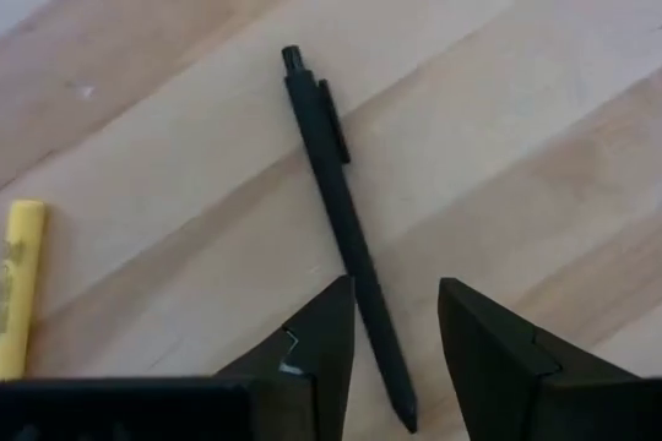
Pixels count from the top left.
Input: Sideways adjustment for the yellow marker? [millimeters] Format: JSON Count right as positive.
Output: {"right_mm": -145}
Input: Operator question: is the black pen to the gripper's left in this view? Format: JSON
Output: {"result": true}
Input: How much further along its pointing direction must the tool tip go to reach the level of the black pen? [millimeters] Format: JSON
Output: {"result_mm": 43}
